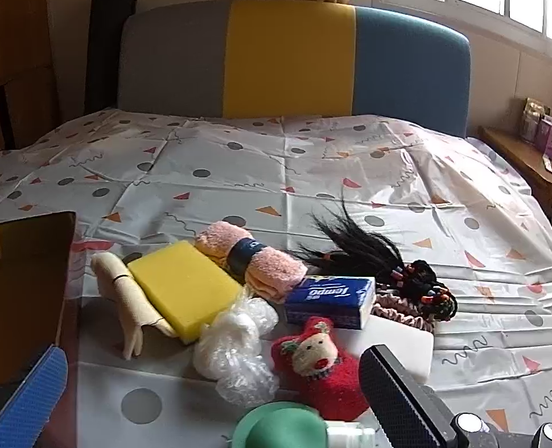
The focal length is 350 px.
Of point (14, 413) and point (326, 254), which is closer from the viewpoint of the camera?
point (14, 413)

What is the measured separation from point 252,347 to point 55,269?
247mm

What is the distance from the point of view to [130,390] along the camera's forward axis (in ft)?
0.758

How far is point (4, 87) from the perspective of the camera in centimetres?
96.4

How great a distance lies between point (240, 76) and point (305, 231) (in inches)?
27.61

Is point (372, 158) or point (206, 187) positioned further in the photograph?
point (372, 158)

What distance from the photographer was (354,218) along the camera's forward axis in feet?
1.646

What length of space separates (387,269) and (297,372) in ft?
0.550

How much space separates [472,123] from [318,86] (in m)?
0.704

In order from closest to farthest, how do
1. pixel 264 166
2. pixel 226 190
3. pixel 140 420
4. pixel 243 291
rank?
pixel 140 420 → pixel 243 291 → pixel 226 190 → pixel 264 166

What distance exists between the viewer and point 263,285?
0.335 meters

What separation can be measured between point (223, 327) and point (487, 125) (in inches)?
55.06

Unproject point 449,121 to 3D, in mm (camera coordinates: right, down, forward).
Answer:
(539, -311, 945)

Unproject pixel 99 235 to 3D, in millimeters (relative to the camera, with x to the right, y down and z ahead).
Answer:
(-221, 12, 401)

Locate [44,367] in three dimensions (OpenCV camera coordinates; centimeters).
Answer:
(-6.5, 4.1, 7.7)

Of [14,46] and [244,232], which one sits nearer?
[244,232]

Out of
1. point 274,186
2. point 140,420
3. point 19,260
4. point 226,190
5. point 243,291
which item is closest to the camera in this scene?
point 140,420

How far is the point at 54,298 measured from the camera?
299 mm

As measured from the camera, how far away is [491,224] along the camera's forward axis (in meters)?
0.499

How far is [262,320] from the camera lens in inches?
10.68

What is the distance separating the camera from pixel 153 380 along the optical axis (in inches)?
9.59

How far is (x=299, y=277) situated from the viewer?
1.086 feet

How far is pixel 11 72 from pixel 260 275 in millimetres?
1381
